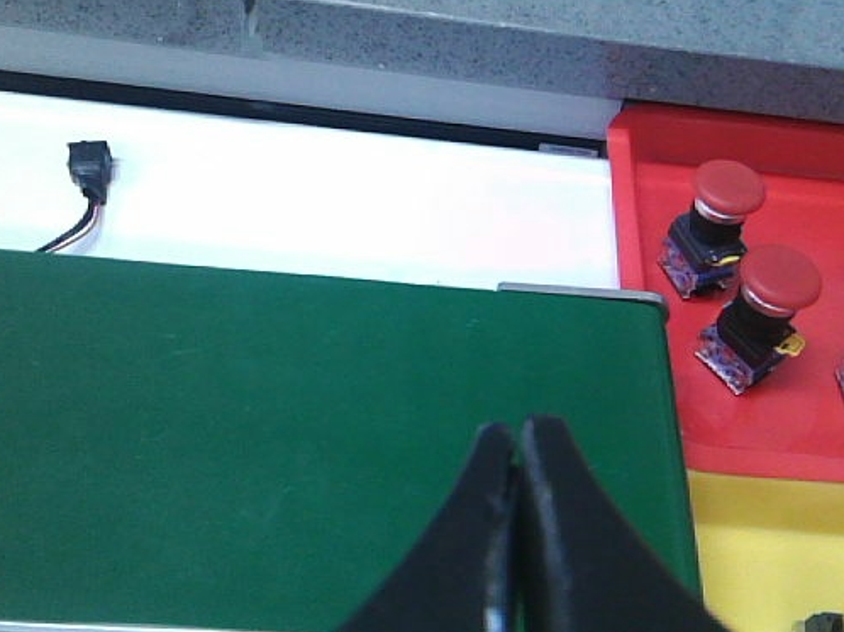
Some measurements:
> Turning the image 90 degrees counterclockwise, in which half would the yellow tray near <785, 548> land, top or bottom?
top
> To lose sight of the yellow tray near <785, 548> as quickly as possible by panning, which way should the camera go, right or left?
left
